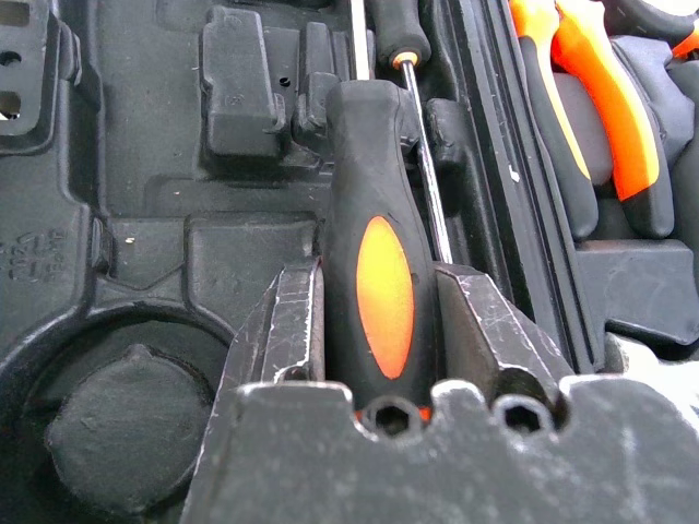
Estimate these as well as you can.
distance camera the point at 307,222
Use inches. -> Roughly 4.6 in from the viewpoint.
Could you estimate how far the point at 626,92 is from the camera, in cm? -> About 15.8 cm from the camera.
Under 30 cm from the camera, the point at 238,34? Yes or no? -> yes
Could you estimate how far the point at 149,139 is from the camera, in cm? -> Somewhere near 12.6 cm.
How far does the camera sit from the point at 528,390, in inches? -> It's roughly 2.4 in from the lens.
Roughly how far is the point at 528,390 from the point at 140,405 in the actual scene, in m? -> My estimate is 0.080 m.
